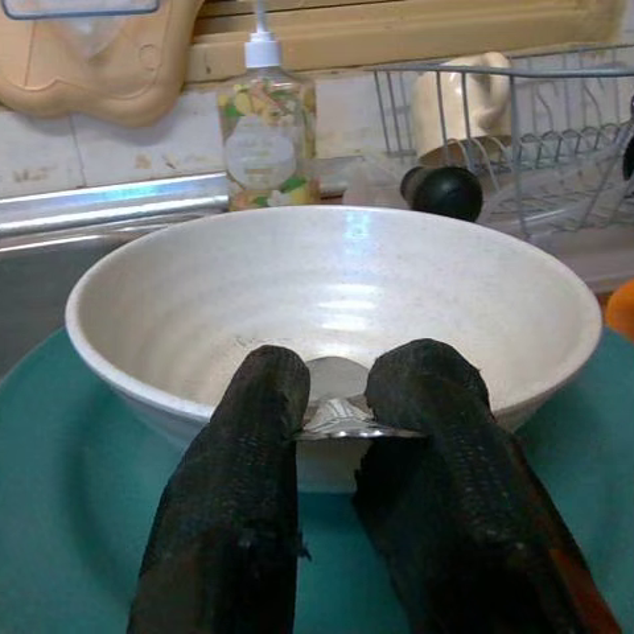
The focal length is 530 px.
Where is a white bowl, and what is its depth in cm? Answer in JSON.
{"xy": [325, 280], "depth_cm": 24.3}
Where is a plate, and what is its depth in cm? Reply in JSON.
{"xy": [61, 478], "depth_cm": 16.7}
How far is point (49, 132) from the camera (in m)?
0.525
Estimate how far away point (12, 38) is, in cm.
47.4
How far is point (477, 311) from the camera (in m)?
0.205
